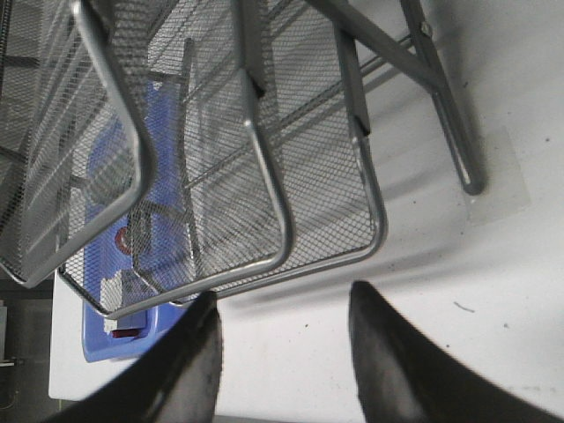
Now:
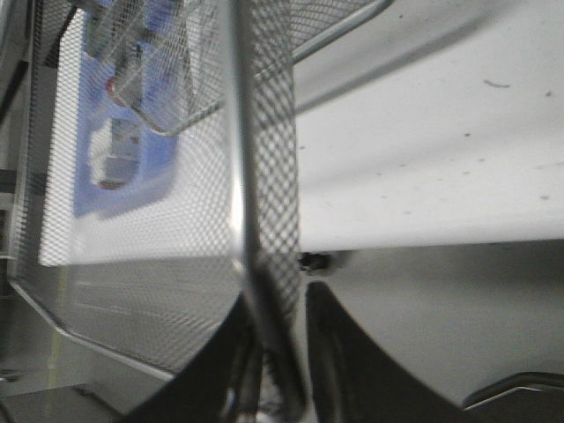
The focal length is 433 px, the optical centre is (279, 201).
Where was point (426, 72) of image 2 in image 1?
[405, 283]
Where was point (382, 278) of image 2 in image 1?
hidden
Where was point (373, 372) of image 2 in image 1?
on the gripper
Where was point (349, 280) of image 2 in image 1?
hidden
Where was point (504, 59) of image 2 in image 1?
[467, 288]
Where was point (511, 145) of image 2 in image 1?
[483, 363]
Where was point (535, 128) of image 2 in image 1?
[499, 351]
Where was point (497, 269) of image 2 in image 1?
hidden
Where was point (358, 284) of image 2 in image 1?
hidden
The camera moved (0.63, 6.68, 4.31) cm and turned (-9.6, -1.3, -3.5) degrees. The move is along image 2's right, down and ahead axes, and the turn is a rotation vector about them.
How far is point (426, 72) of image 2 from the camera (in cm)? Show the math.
Match in image 1: (405, 283)
Lens distortion: small
With the camera's turn undone = (405, 283) rotated by (9.6, 1.3, 3.5) degrees = (410, 218)
Parallax in y = 218 - 72 = 146 px
Pixels from centre = 218 - 201 = 17 px
Depth = (focal length * move down - pixels from centre * move ahead) / parallax = (433 * 6.68 - 17 * 4.31) / 146 = (2892.44 - 73.27) / 146 = 2819.17 / 146 = 19.3 cm
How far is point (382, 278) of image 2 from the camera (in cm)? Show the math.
Match in image 1: hidden, so can't triangulate
Depth: about 108.0 cm
